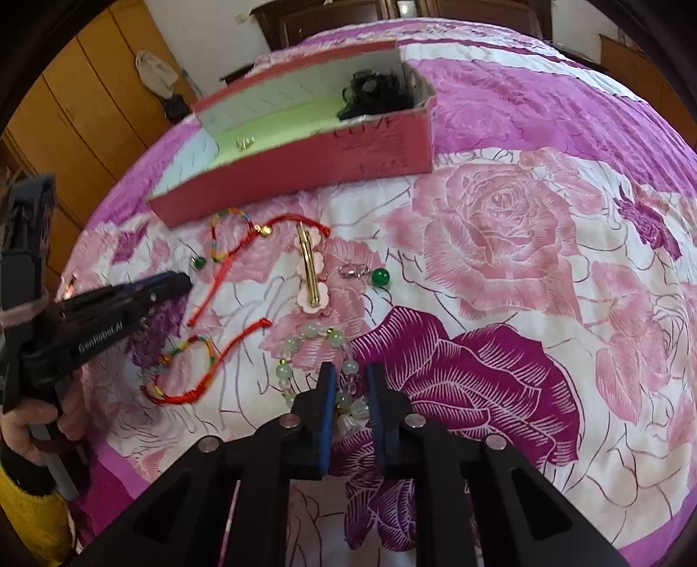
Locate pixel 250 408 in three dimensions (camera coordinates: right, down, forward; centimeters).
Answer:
(-5.0, 5.4, 12.2)

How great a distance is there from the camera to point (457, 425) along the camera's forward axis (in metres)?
0.093

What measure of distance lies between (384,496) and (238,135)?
1.304 ft

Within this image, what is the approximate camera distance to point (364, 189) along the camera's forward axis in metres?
0.179

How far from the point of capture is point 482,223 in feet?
0.452

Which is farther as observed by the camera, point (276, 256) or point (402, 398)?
point (276, 256)

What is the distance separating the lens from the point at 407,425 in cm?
7.2

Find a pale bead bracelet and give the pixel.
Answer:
[318,345]

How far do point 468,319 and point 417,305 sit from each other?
2.6cm

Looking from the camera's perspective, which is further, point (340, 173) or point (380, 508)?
point (340, 173)

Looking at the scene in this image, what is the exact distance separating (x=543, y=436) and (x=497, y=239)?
0.344 feet

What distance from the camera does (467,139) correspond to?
0.180 m

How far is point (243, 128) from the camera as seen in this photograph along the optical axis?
28.1cm

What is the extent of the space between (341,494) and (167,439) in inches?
4.67

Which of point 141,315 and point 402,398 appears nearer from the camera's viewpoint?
point 402,398

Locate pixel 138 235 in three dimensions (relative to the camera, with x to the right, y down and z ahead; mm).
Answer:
(-266, -85, 251)

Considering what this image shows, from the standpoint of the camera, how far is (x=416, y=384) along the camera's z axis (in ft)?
0.353

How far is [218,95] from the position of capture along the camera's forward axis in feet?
0.748
